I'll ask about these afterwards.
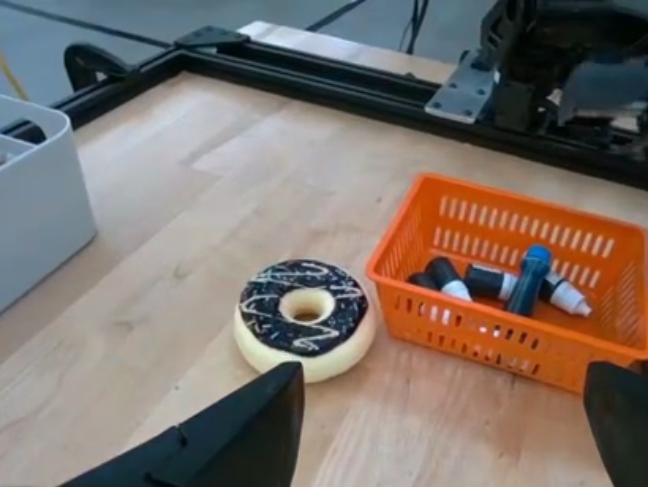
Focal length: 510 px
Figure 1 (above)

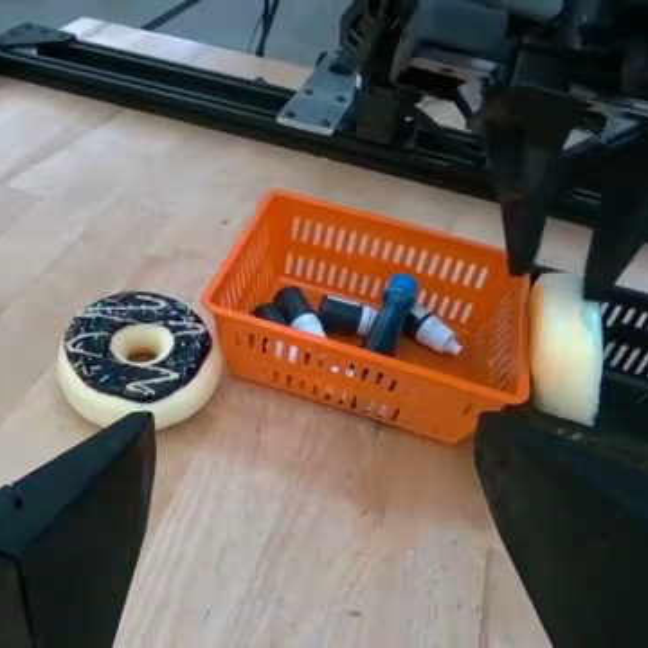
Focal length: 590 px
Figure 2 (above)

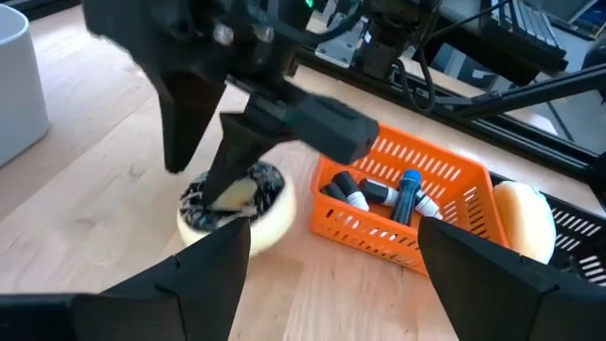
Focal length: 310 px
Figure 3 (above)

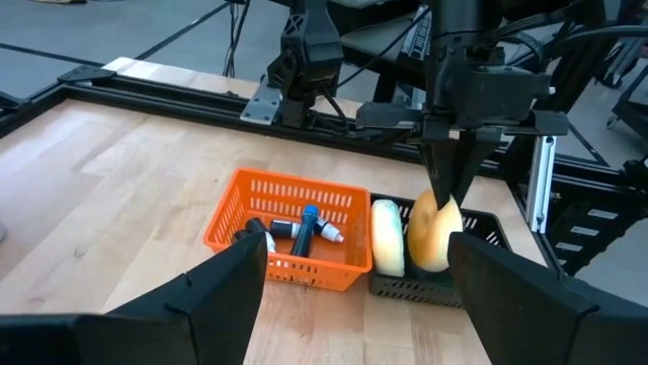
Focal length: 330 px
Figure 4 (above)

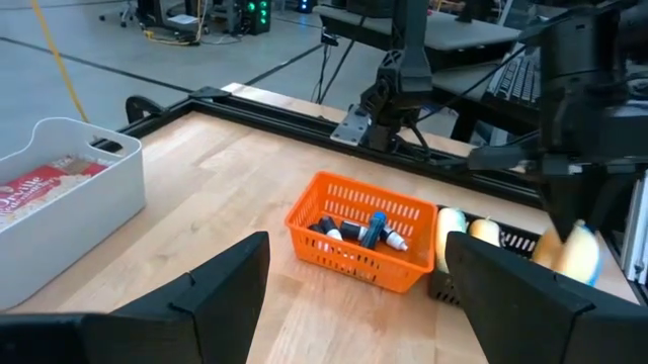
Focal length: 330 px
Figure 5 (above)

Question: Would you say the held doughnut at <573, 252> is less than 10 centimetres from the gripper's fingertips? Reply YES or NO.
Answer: NO

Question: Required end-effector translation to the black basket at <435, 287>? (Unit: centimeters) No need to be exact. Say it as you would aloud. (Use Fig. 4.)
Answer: right nine centimetres; down fourteen centimetres; forward sixteen centimetres

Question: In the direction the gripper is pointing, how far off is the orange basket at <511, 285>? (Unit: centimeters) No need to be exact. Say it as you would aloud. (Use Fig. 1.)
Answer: twenty-two centimetres

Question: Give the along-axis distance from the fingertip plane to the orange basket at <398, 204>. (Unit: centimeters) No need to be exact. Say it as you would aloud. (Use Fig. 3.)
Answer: fifteen centimetres

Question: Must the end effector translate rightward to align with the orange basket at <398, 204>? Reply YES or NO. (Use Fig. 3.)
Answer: YES

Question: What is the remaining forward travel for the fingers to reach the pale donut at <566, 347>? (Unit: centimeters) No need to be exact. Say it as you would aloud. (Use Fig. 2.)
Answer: fourteen centimetres

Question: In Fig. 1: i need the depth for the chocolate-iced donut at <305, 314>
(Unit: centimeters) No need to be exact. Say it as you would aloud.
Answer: thirty-one centimetres

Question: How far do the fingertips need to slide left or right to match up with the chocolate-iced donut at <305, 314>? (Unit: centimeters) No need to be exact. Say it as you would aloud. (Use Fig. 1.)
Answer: left six centimetres

